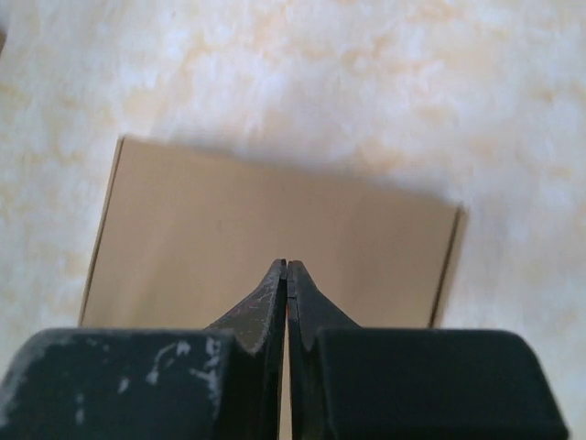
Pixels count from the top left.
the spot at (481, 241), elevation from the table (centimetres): 0.0
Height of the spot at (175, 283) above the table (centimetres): 8.3
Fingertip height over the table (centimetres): 15.2
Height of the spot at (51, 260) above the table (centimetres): 0.0
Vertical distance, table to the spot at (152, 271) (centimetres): 8.5
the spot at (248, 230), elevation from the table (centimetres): 8.1
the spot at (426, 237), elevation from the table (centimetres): 6.8
